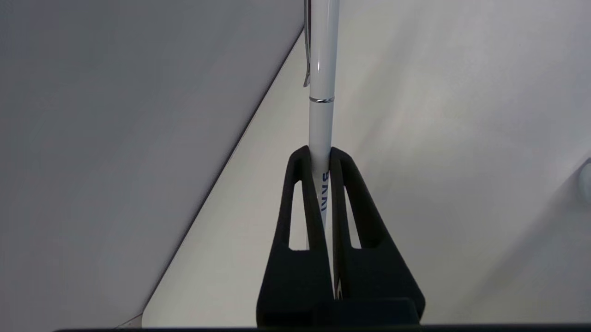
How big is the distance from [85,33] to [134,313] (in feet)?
0.848

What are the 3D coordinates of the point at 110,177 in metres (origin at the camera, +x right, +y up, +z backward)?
(-0.101, -0.004, -0.157)

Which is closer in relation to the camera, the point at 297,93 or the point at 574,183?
the point at 574,183

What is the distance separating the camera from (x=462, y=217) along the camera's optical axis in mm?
171

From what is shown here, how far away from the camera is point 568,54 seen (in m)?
0.149

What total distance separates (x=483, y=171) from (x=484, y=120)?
0.028 meters

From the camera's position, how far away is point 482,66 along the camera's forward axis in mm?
165

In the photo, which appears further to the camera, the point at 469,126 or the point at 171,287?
the point at 171,287

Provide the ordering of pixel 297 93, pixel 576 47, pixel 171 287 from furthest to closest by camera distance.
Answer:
pixel 171 287 > pixel 297 93 > pixel 576 47

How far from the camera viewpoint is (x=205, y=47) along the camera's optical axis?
15.5cm

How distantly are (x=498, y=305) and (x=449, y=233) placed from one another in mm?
46

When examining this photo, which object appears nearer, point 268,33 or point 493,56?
point 493,56

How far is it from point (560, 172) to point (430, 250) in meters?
0.078

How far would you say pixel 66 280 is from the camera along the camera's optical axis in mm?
178

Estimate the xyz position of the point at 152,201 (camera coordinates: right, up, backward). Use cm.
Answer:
(-9.8, -2.1, -19.8)

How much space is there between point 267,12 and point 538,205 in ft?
0.602

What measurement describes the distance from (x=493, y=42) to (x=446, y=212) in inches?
3.89

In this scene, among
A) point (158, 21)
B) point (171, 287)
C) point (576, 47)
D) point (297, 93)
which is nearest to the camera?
point (158, 21)

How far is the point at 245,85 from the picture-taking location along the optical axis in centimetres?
20.1

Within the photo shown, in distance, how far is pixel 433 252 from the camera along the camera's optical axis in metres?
0.179

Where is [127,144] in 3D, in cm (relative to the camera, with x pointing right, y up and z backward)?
(-8.9, 1.3, -15.3)

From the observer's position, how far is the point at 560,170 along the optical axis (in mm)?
152

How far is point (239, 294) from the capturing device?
0.241 metres
